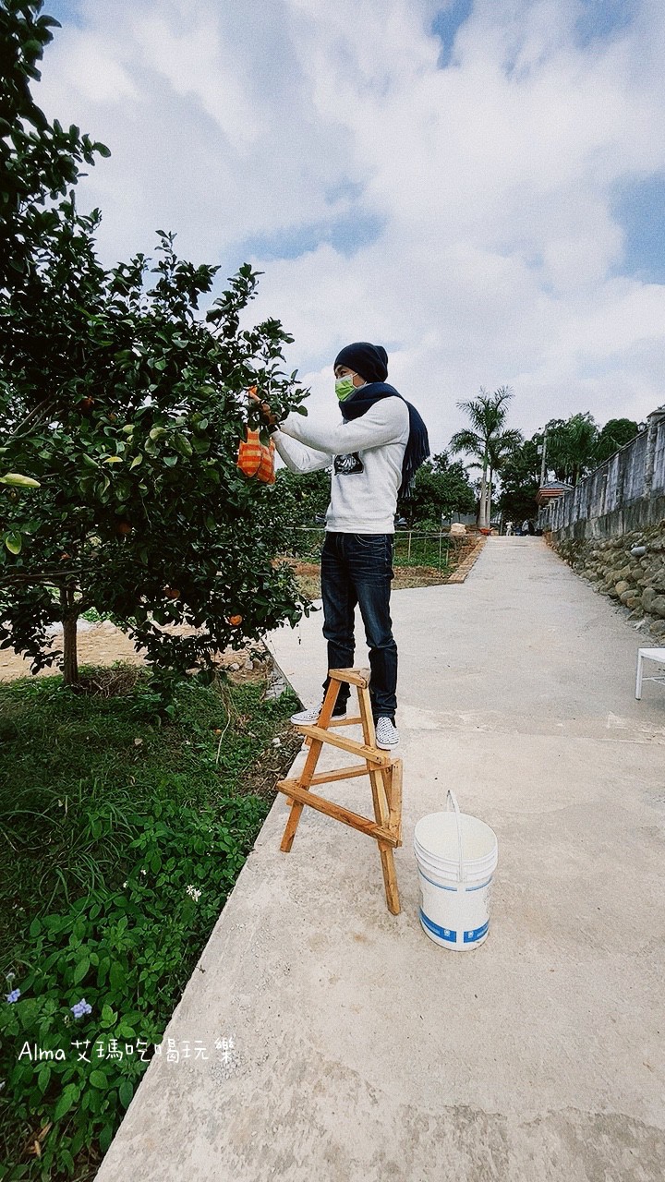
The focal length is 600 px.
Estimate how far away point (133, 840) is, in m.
2.135
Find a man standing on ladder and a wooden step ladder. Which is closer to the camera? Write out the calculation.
Man standing on ladder: at (358, 514), depth ~ 251.8 cm
Wooden step ladder: at (369, 766), depth ~ 198.3 cm
Compare the depths: 198.3 < 251.8
Answer: wooden step ladder
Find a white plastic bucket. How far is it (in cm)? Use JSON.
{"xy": [454, 876], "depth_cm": 170.3}
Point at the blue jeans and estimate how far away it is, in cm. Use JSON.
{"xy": [373, 597], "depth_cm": 252.2}
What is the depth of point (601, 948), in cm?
176.3
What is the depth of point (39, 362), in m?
1.788
